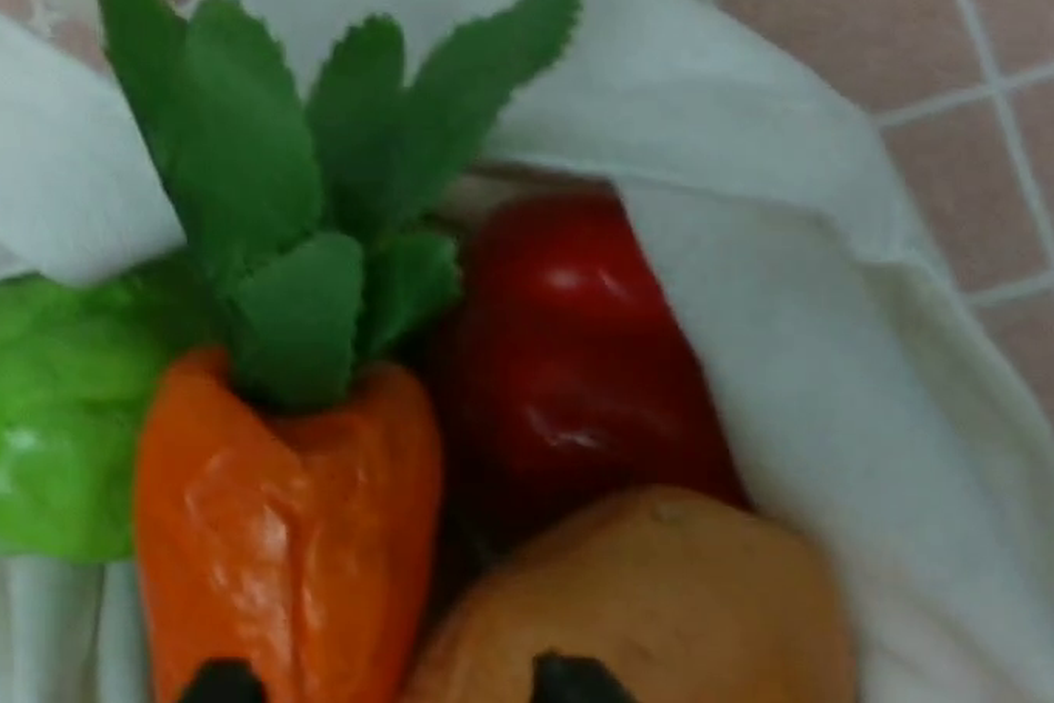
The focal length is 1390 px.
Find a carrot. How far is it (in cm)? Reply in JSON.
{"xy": [288, 502], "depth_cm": 16.3}
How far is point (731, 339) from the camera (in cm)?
19.2
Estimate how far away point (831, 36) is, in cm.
28.8
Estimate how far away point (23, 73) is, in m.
0.175
